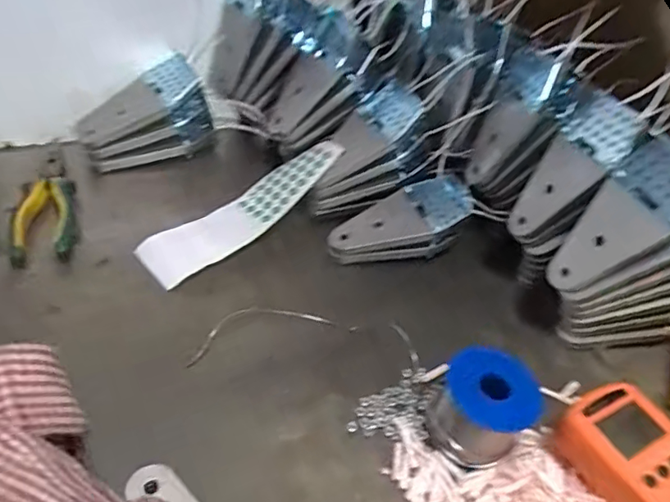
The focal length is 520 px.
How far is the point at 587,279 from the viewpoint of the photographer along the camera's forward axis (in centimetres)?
42.2

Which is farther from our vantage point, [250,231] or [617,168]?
[250,231]

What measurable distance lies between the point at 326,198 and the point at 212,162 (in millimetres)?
149

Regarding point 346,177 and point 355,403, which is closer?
point 355,403

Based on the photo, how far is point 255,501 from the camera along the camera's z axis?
0.340 m

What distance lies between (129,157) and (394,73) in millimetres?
300

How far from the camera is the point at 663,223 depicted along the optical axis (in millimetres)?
383

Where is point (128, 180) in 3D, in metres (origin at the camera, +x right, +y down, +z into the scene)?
(-0.225, -0.077, 0.569)

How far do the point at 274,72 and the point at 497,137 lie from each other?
9.72 inches

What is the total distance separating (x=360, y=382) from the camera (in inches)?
16.17

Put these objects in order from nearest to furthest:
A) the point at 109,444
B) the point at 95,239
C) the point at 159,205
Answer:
1. the point at 109,444
2. the point at 95,239
3. the point at 159,205

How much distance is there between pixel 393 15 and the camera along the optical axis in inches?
21.89

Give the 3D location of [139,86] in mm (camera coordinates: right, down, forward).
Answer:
(-216, -182, 578)

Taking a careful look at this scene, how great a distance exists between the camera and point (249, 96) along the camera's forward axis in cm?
58.4

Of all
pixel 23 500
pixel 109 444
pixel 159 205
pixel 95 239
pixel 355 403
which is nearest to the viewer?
pixel 23 500

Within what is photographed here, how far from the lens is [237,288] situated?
1.571ft

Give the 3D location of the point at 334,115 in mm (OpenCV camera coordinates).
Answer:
(-1, -144, 553)

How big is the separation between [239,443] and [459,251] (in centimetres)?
33.3

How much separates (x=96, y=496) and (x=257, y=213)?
331 mm

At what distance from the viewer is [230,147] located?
60.2 cm

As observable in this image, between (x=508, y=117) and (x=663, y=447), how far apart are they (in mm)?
296

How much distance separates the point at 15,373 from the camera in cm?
21.2
